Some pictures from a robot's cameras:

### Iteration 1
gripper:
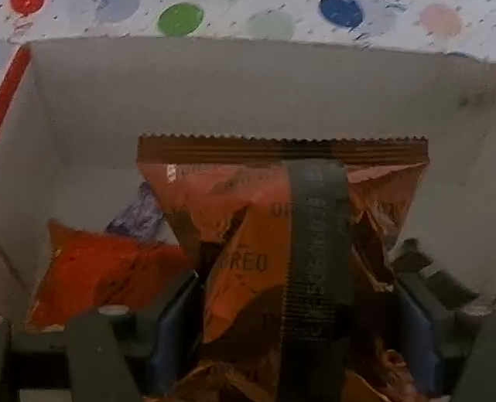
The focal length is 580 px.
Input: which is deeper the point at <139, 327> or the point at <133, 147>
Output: The point at <133, 147>.

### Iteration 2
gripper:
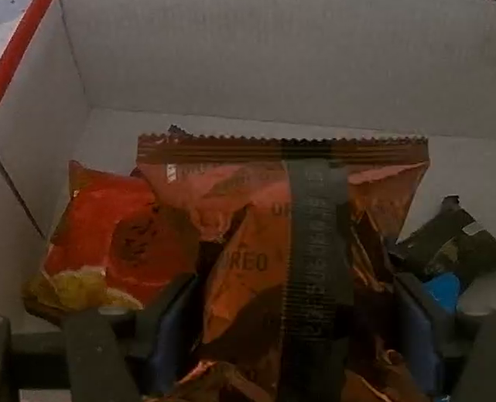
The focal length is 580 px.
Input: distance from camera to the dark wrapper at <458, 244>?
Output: 26.0 cm.
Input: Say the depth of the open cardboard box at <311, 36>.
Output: 28.7 cm.

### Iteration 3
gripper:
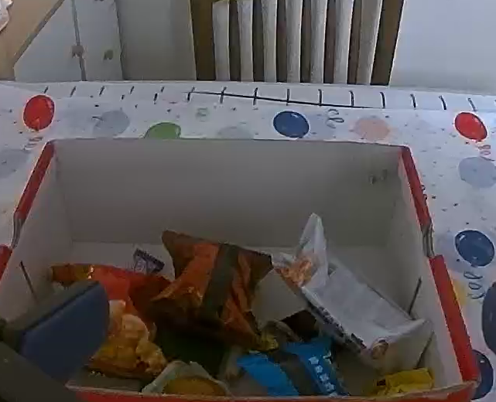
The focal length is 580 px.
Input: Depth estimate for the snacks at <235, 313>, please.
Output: 36.4 cm.
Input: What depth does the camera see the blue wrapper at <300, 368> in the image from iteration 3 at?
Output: 33.6 cm.
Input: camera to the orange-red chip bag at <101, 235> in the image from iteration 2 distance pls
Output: 23.7 cm.
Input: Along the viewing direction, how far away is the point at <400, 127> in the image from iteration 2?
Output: 33.3 cm.
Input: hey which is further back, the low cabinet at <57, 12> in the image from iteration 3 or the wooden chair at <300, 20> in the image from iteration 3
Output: The wooden chair.
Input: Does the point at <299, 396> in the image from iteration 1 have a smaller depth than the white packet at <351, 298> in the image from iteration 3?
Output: Yes.
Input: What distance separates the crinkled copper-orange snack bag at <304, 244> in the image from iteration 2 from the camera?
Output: 12.7 cm.
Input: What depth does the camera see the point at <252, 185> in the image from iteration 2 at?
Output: 13.7 cm.
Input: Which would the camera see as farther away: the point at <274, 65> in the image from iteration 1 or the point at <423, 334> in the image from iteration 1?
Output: The point at <274, 65> in the image from iteration 1.
